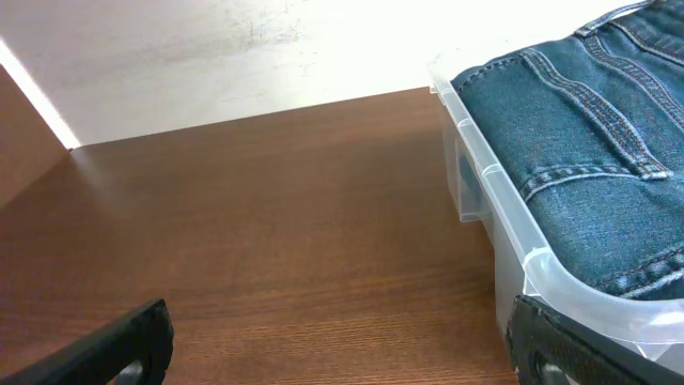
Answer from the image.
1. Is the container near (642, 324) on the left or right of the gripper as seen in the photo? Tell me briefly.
Pretty sure it's right.
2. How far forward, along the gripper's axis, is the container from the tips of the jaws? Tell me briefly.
It's 0.7 cm.
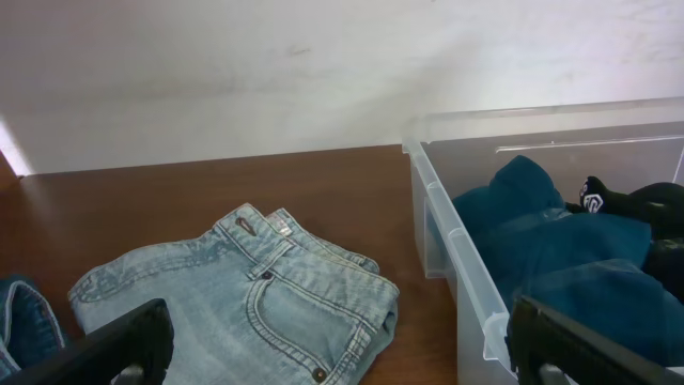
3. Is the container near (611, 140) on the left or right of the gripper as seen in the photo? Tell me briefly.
Pretty sure it's right.
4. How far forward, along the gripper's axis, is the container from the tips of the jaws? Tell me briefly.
It's 27.2 cm.
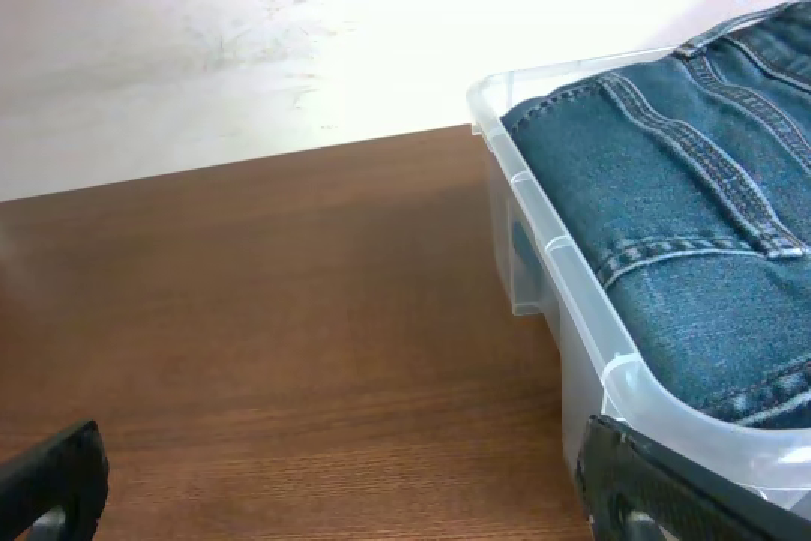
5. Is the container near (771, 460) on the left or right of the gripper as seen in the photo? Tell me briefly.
Pretty sure it's right.
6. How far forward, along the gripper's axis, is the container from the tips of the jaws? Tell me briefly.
It's 0.7 cm.
